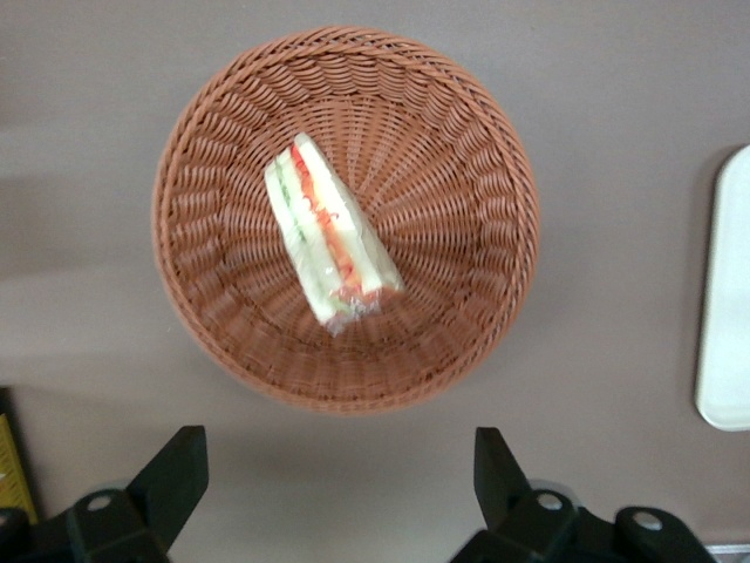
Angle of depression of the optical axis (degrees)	75
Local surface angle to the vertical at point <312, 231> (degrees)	47
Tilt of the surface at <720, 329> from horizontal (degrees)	2
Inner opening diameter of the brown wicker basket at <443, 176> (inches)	10.7
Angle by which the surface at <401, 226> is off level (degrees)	3
